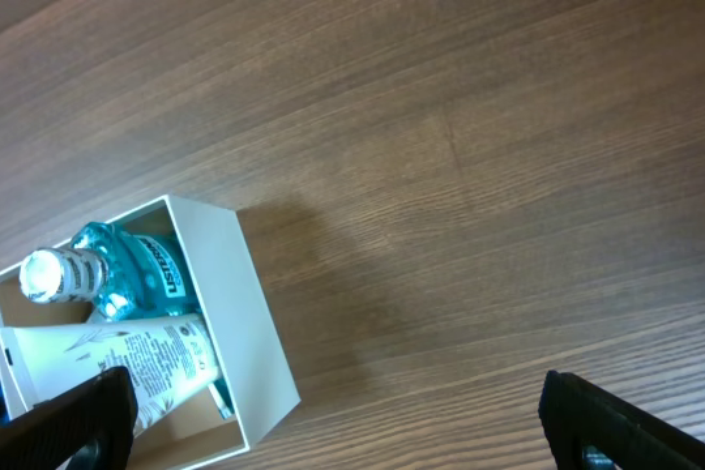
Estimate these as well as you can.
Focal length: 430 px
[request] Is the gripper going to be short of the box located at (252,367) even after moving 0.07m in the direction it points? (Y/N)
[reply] Y
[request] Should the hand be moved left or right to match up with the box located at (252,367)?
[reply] left
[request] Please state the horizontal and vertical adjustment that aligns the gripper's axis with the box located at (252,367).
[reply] 0.073m left; 0.150m down
